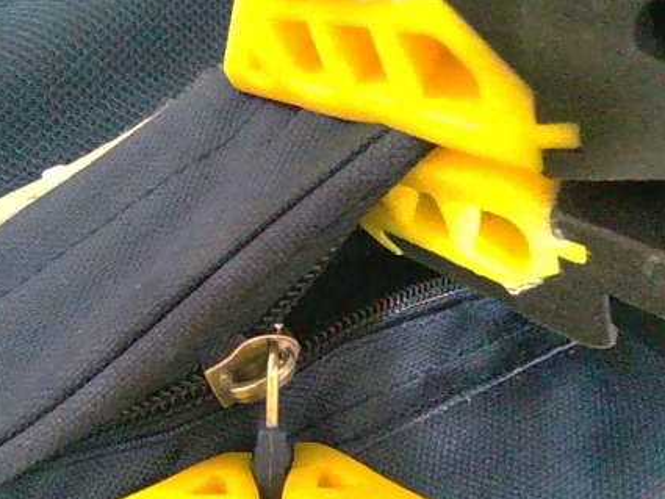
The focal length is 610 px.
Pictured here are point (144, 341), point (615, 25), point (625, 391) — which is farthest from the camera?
point (625, 391)

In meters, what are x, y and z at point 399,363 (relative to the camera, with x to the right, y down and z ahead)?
(0.011, 0.018, 0.098)

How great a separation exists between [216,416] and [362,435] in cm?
2.3

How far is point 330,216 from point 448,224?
1.6 centimetres

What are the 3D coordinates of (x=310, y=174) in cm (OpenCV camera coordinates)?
(-0.3, -0.9, 7.7)

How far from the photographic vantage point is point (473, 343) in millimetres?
102

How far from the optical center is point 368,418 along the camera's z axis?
95 millimetres

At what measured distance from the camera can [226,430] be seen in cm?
9.0

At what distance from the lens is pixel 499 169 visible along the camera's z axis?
72mm

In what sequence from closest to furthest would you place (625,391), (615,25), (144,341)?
(615,25) → (144,341) → (625,391)

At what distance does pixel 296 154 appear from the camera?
3.16 inches

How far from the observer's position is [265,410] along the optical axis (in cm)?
9.0

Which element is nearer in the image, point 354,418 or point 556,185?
point 556,185

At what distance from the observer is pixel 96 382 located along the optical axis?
0.07 meters

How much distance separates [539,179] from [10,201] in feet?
0.26

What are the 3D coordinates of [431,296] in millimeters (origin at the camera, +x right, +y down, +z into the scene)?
(16, 8, 102)

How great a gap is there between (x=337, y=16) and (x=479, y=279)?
0.120 feet

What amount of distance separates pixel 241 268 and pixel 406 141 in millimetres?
25

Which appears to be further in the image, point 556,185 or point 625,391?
point 625,391

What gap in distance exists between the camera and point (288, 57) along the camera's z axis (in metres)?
0.08

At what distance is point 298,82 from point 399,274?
0.04m

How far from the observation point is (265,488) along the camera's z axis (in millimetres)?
77

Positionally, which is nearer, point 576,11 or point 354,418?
point 576,11
